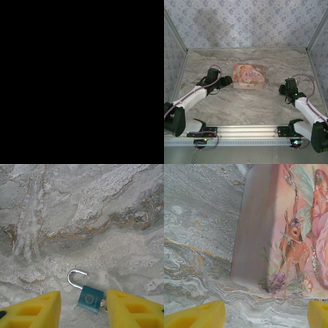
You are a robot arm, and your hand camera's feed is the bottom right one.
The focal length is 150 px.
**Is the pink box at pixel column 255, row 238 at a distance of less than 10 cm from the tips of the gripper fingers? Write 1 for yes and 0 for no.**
1

